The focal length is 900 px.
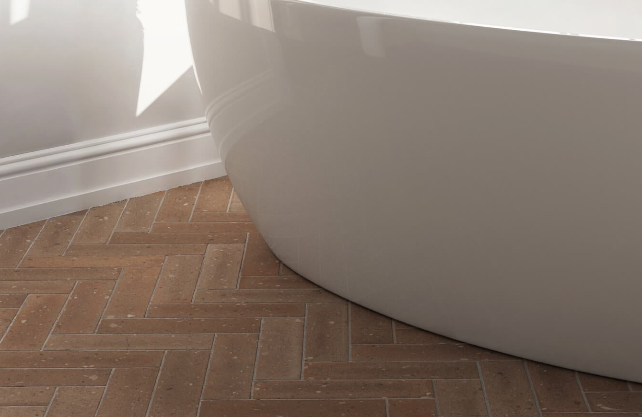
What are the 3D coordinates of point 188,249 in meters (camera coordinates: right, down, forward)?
(-0.33, 0.10, 2.28)

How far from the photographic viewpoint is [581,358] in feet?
5.40

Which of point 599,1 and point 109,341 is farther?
point 599,1

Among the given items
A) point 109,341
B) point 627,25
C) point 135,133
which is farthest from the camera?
point 135,133

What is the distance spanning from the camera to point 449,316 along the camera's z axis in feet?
5.78

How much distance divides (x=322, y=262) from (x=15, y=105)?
1.00 metres

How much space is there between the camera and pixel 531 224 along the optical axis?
1.52 metres

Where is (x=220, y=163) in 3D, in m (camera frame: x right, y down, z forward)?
(-0.31, -0.14, 2.82)

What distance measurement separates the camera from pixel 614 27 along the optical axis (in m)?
2.26

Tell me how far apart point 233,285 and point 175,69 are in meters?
0.89

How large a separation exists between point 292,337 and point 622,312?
2.17ft

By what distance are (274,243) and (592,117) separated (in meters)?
0.96

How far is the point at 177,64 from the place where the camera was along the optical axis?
2.70 m

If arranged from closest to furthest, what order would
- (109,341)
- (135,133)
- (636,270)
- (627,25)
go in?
1. (636,270)
2. (109,341)
3. (627,25)
4. (135,133)

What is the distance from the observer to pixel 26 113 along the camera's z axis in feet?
7.98

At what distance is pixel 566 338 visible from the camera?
5.36 ft

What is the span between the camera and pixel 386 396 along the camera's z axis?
163cm

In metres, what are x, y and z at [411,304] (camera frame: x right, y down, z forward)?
(0.18, 0.19, 1.82)

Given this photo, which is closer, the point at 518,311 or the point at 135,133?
the point at 518,311

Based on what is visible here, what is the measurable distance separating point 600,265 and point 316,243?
25.8 inches

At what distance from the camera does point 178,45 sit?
2.68m

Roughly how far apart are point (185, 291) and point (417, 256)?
23.8 inches
